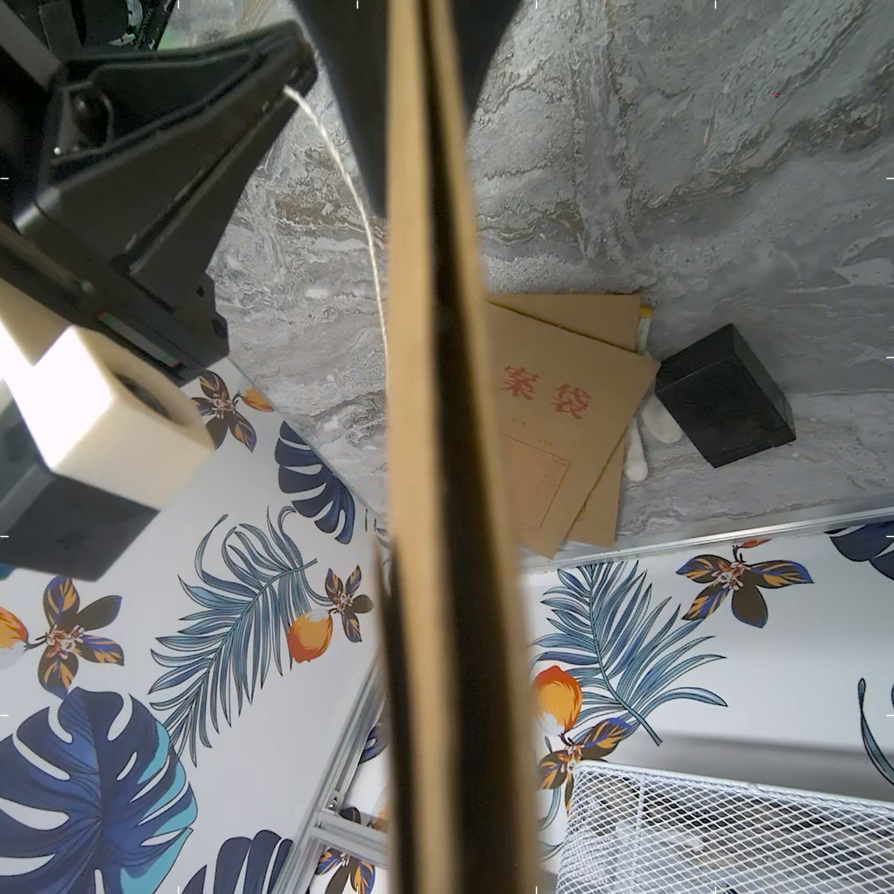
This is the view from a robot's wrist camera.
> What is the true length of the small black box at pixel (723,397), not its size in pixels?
10.8 cm.
